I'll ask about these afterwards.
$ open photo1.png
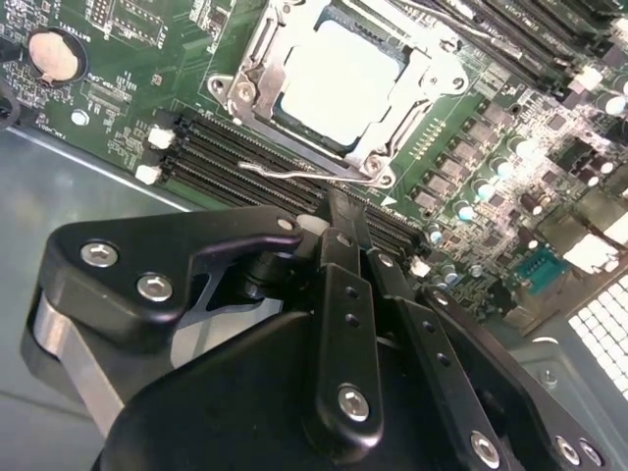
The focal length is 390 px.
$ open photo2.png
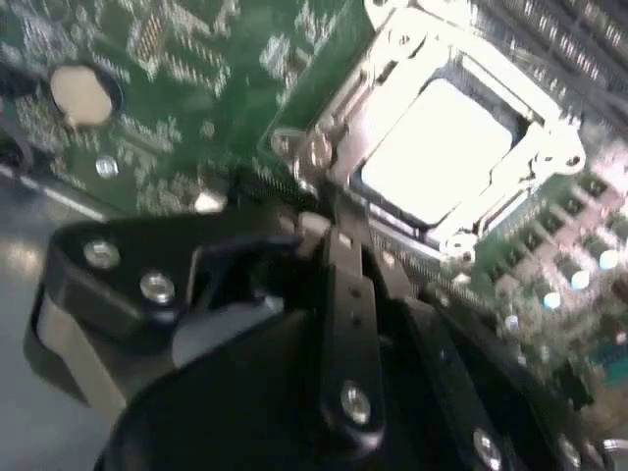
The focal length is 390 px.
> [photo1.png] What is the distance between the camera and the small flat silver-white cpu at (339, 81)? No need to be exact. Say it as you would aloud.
One hundred seventy-one millimetres.
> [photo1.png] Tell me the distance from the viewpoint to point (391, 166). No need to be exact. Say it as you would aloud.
Two hundred one millimetres.
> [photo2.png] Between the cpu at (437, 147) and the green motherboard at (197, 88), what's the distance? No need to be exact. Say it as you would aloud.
Eighty-seven millimetres.
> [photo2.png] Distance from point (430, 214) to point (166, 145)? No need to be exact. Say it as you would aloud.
One hundred six millimetres.
